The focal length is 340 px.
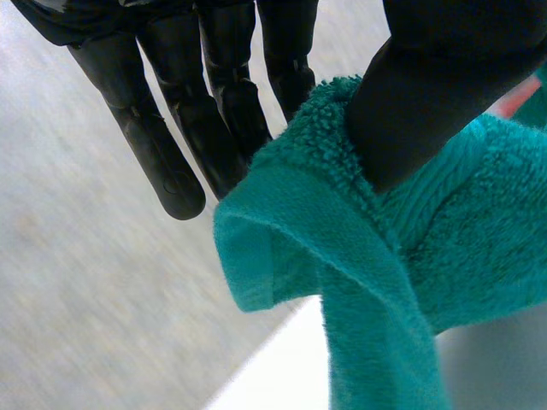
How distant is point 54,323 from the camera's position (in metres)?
0.495

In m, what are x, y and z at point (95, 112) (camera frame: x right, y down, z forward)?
(-0.306, -0.164, 0.569)

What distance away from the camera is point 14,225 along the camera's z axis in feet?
1.630

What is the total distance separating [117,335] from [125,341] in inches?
0.60

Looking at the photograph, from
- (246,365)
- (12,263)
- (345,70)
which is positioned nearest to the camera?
(12,263)

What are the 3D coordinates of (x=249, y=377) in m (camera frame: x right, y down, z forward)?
(-0.041, 0.276, 0.541)

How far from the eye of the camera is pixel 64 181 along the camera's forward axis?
0.532 metres

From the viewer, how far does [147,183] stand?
58.4 centimetres

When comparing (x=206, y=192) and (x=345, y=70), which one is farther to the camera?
(x=345, y=70)

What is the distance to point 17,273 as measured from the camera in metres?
0.488

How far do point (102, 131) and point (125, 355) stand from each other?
37.2cm

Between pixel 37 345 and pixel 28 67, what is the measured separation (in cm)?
43.5

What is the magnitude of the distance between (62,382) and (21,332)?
9.3 cm

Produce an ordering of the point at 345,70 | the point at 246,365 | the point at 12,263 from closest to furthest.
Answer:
1. the point at 12,263
2. the point at 246,365
3. the point at 345,70

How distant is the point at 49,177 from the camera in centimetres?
52.6

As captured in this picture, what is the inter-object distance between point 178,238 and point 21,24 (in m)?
0.435

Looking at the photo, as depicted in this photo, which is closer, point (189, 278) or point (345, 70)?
point (189, 278)

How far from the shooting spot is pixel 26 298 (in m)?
0.488

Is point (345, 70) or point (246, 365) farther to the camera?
point (345, 70)

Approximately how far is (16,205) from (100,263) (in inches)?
5.83

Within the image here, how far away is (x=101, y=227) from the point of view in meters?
0.542

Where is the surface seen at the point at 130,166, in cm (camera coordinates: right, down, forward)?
(-24.8, -7.1, 57.7)

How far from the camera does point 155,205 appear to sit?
1.911 feet
